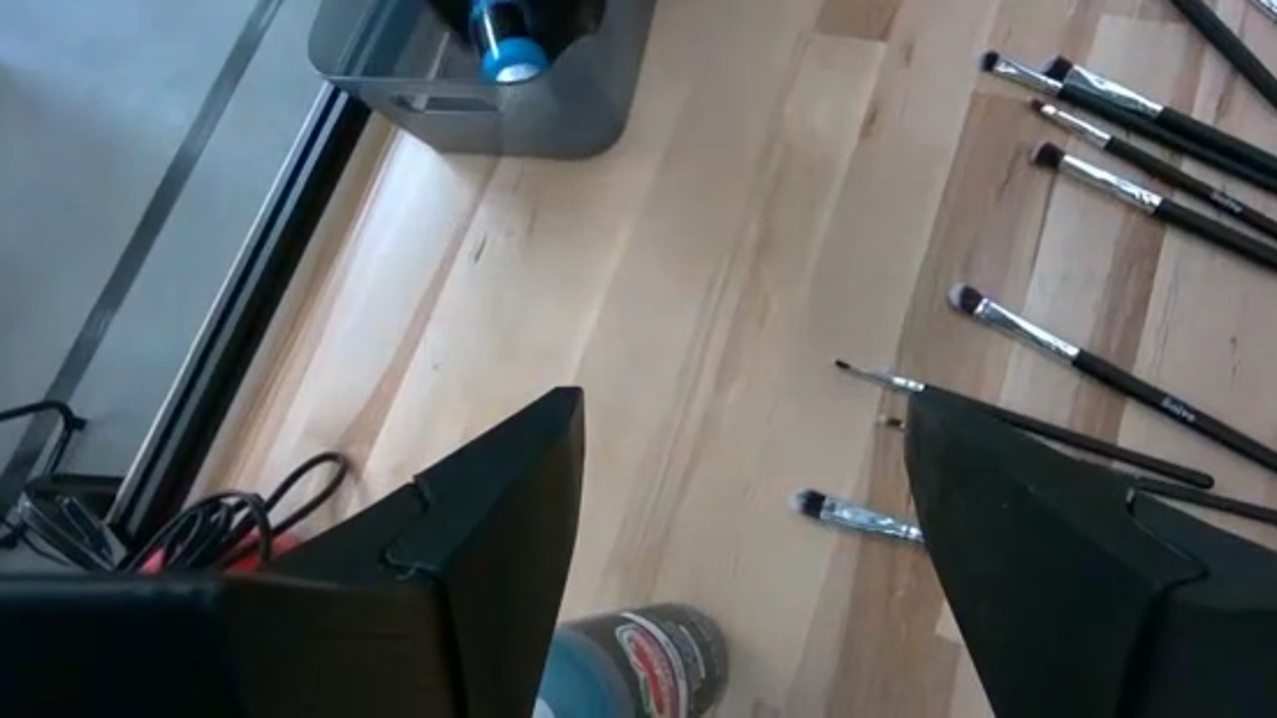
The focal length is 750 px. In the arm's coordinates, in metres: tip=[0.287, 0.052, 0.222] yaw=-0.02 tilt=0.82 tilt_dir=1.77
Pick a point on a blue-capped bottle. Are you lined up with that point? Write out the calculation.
Blue-capped bottle: at (499, 24)
Going straight down, the gripper lands at: (826, 582)
Offset right in the image ≈ -0.118 m
Offset up in the image ≈ 0.225 m
Image right, in the arm's axes = (cos(yaw), sin(yaw)) = (cos(-0.02), sin(-0.02)) = (1.000, -0.020)
Image up, in the arm's axes = (-sin(yaw), cos(yaw)) = (0.020, 1.000)
Move = offset right · image right + offset up · image up = -0.118 · (1.000, -0.020) + 0.225 · (0.020, 1.000) = (-0.113, 0.227) m
Target = tip + move = (0.287, 0.052) + (-0.113, 0.227) = (0.174, 0.279) m
Length of the move = √((-0.113)² + 0.227²) = 0.254 m
Lined up (within 0.02 m)? 0.254 ≥ 0.02, so no
